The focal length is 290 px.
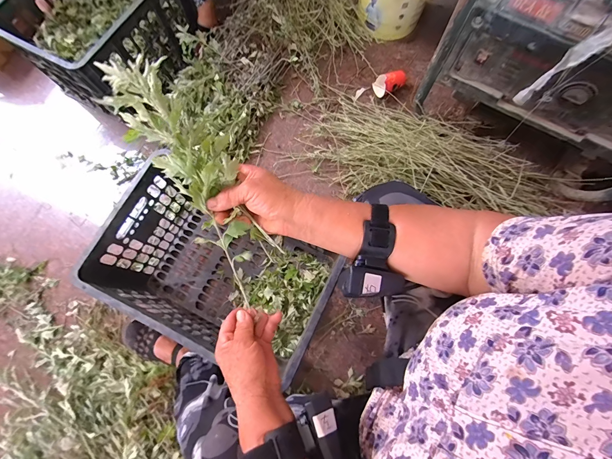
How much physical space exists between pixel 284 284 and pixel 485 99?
726 mm

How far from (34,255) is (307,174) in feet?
2.893

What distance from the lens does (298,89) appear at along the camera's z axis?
105.5 centimetres

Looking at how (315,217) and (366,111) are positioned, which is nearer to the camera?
(315,217)

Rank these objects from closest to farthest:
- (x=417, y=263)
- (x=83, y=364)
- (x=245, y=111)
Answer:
(x=417, y=263) → (x=83, y=364) → (x=245, y=111)

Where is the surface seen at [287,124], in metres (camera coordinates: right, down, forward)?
(-0.065, -0.364, 1.012)

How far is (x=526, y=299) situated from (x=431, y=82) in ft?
2.488

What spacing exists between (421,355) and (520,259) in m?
0.130

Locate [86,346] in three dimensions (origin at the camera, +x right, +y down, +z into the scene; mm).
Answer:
(-601, 320, 799)

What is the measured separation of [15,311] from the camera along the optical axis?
84.3cm

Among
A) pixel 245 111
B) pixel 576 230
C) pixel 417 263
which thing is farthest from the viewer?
pixel 245 111

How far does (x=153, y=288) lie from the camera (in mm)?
829

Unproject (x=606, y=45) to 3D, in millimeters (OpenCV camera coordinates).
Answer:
(539, -331, 524)

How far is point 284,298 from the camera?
0.763 m

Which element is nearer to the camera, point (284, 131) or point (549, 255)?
point (549, 255)

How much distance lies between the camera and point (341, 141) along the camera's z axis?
3.002 feet

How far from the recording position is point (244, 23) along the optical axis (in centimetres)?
105.0

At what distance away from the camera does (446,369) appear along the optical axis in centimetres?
24.7

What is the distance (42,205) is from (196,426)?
0.961 meters

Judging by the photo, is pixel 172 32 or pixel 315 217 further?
pixel 172 32

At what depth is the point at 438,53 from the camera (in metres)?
0.735

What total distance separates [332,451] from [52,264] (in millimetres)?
996

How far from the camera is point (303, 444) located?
0.304 meters
